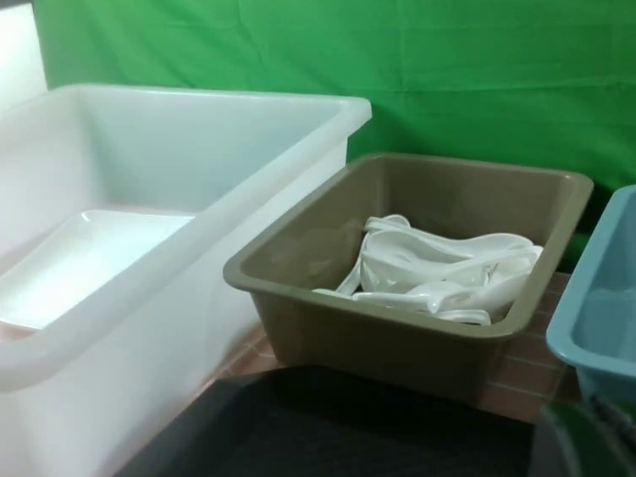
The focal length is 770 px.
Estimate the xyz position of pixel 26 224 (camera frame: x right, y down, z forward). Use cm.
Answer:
(-33.7, -1.6, 88.6)

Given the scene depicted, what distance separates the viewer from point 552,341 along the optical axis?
0.484 metres

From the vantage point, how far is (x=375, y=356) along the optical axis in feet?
1.822

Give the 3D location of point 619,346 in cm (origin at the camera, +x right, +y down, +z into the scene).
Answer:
(24.6, 8.9, 63.2)

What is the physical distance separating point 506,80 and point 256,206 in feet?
0.883

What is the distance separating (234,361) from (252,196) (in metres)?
0.142

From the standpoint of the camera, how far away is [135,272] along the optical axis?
18.99 inches

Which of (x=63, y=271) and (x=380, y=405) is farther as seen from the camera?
(x=63, y=271)

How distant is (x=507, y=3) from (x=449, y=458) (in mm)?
389

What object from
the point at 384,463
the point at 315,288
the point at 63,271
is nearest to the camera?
the point at 384,463

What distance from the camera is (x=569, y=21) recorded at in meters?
0.657

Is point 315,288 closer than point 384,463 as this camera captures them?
No

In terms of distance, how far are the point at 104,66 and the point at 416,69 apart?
38.2 centimetres

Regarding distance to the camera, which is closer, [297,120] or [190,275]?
[190,275]

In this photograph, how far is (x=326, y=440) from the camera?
1.769ft

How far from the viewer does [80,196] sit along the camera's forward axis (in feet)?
3.131

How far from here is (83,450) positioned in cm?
47.7

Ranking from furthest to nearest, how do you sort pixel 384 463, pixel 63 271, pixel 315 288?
1. pixel 63 271
2. pixel 315 288
3. pixel 384 463

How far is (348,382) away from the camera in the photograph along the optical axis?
0.580m

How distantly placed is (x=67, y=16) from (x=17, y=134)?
14.9 cm

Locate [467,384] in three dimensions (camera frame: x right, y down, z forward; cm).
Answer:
(10.4, 10.2, 53.7)

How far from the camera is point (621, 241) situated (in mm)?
646

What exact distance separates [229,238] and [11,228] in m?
0.386
